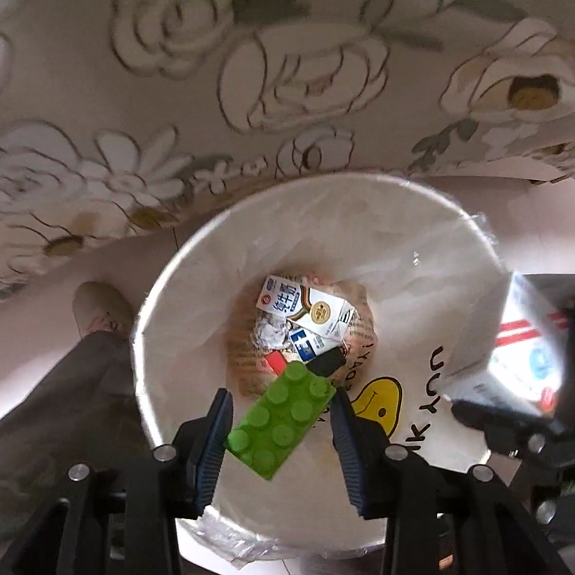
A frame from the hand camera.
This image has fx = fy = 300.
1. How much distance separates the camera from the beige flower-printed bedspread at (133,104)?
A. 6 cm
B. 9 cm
A
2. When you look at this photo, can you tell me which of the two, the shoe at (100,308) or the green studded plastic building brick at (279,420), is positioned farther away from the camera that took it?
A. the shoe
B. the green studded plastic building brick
A
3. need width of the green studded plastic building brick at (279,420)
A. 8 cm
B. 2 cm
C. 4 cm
B
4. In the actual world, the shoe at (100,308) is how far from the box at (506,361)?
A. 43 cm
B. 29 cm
A
